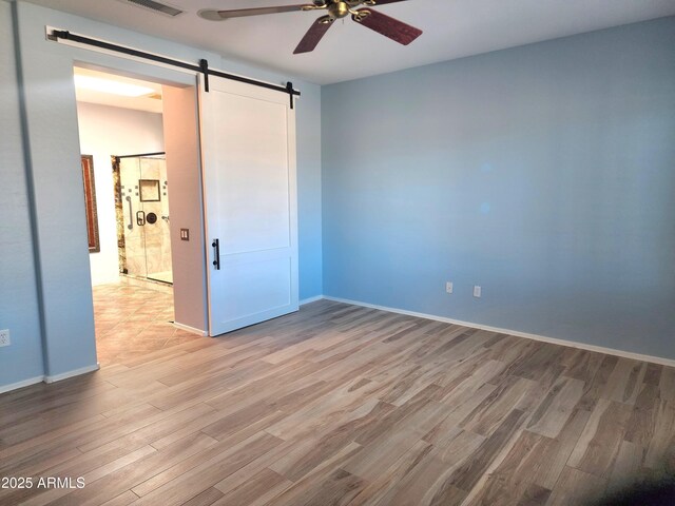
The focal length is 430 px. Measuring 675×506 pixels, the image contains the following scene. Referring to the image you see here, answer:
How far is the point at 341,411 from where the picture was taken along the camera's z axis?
2.75 m

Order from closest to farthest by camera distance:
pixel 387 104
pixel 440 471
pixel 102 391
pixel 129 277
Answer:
pixel 440 471 → pixel 102 391 → pixel 387 104 → pixel 129 277

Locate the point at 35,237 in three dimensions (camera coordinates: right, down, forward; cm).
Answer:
(-215, -11, 303)

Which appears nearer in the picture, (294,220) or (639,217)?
(639,217)

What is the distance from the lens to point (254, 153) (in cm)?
438

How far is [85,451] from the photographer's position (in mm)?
2322

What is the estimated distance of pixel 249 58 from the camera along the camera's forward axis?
413cm

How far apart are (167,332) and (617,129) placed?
452 centimetres

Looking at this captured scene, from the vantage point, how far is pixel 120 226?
22.4 ft

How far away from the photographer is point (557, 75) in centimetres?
373

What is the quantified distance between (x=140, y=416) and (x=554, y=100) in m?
4.10

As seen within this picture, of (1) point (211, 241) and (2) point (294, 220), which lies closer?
(1) point (211, 241)

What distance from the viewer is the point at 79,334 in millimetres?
3291

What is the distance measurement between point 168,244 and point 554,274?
227 inches

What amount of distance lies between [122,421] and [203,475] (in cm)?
84

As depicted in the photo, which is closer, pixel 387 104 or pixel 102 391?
pixel 102 391

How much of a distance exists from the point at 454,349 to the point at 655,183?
6.88ft

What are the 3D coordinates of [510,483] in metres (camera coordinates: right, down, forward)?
(0.85, 1.12, 2.08)

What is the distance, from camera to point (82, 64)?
317 cm

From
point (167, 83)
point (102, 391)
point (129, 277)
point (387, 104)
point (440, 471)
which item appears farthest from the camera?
point (129, 277)

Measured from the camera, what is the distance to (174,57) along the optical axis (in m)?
3.66

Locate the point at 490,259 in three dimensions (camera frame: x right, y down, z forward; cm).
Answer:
(153, 7, 425)

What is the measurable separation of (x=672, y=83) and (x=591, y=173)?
2.71ft
